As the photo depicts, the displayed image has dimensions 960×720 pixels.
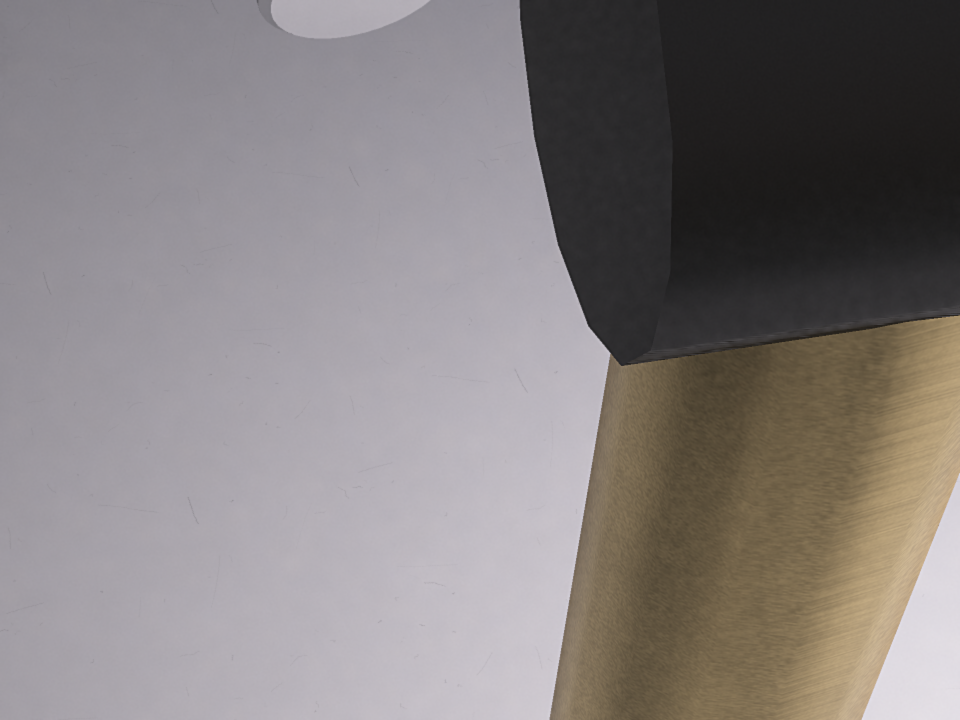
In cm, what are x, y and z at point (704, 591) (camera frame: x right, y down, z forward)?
(4.3, 4.4, 43.8)

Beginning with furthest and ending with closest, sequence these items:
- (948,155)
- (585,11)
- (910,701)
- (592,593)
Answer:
(910,701)
(592,593)
(585,11)
(948,155)

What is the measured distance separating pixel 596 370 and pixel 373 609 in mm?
180

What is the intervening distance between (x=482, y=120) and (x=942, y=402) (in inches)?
33.95

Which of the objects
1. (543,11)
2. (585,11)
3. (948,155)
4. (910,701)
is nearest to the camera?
(948,155)

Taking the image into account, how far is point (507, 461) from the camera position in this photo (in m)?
1.061

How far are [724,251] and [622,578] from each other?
148mm

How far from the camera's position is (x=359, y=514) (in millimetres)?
1036

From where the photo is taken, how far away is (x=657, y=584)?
44.6 centimetres

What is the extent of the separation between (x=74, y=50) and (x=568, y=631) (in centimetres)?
83.3

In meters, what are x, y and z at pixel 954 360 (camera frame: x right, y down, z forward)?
(0.078, 0.000, 0.380)

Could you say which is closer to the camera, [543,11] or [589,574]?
[543,11]

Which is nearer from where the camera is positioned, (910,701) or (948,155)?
(948,155)

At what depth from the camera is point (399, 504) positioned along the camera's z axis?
1041mm

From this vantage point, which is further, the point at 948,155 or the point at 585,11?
the point at 585,11

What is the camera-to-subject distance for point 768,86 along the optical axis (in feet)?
1.027

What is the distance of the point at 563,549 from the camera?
1.023 meters

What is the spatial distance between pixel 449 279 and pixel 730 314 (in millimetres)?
814

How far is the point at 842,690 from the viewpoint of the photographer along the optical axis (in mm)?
472

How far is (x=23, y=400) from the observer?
1082mm

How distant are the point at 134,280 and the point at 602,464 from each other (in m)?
0.720

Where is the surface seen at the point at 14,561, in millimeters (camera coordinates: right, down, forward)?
(-204, 88, 1012)

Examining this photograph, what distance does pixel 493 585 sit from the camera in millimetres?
1008
